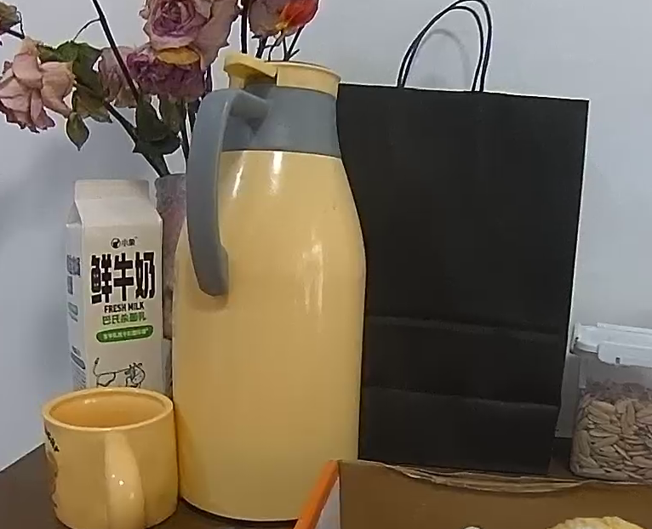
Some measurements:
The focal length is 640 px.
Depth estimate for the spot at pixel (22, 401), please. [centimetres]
It's roughly 73.7 cm from the lens.

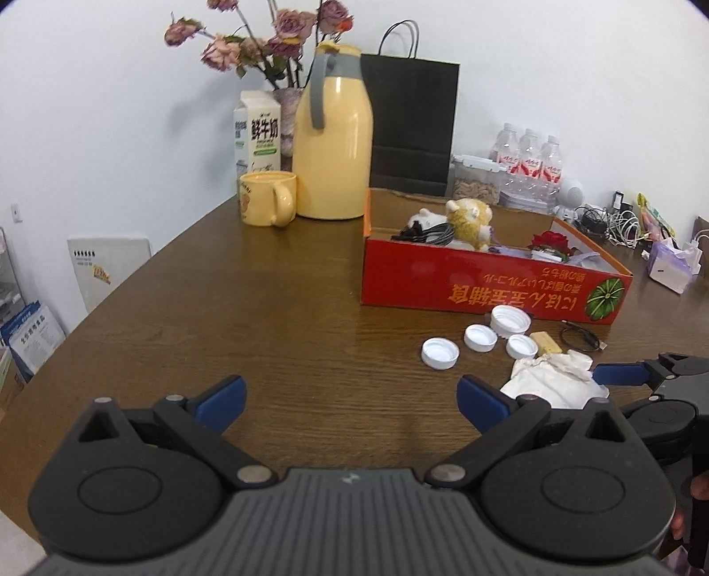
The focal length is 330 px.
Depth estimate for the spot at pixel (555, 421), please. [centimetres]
It's roughly 7.8 cm from the lens.

